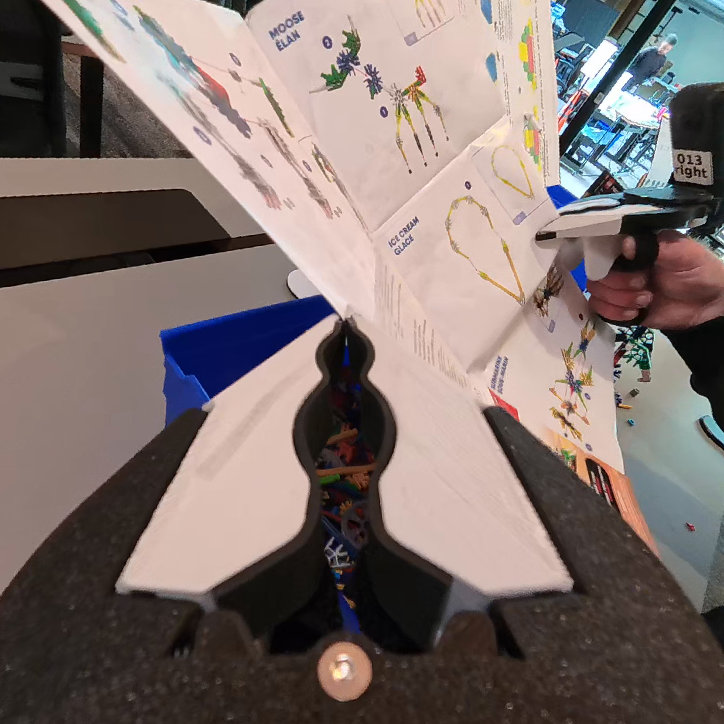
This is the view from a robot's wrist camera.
Out of the large folded instruction sheet at x=356, y=147 and pixel x=417, y=121, the one further from the camera is pixel x=417, y=121.
The 3D distance between pixel x=417, y=121 and the large folded instruction sheet at x=356, y=147 comes to 0.076 meters.
Relative to the camera, pixel x=495, y=194 sits at a depth of 0.386 meters.
Of the two, pixel x=139, y=567 and pixel x=48, y=482, the farther is pixel x=48, y=482.
